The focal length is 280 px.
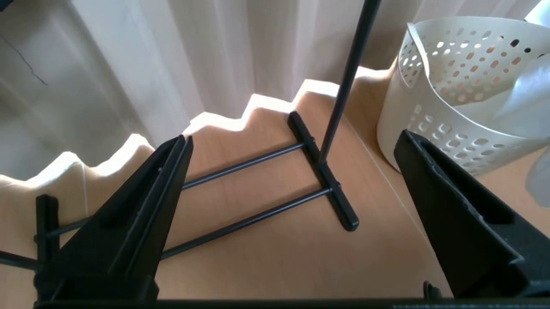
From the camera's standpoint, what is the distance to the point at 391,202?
0.788 metres

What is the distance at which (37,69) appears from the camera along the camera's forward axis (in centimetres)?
54.3

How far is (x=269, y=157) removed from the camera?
850 mm

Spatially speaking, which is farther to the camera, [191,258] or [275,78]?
[275,78]

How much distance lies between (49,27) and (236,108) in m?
0.465

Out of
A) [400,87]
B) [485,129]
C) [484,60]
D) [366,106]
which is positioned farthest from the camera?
[366,106]

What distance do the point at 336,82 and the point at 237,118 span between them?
0.372 m

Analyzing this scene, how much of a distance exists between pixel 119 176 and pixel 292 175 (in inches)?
20.02

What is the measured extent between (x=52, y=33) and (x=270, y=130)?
58.5 centimetres

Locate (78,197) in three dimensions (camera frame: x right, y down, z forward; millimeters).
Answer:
(-543, 128, 793)

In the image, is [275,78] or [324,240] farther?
[275,78]

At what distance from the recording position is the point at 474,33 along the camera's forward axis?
2.437 feet

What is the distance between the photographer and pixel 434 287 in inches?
26.35

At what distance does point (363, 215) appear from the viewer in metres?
0.768

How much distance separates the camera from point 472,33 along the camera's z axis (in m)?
0.744

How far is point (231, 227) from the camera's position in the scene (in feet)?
2.430

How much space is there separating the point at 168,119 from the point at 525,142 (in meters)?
0.802

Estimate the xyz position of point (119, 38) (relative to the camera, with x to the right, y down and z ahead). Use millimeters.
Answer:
(-281, -213, 523)

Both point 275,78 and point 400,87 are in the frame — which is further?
point 275,78

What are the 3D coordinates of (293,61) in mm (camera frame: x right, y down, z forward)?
(61, -251, 774)

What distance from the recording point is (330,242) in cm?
73.2

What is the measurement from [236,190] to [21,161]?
58.2 centimetres

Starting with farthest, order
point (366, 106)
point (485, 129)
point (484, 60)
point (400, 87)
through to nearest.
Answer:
1. point (366, 106)
2. point (484, 60)
3. point (400, 87)
4. point (485, 129)
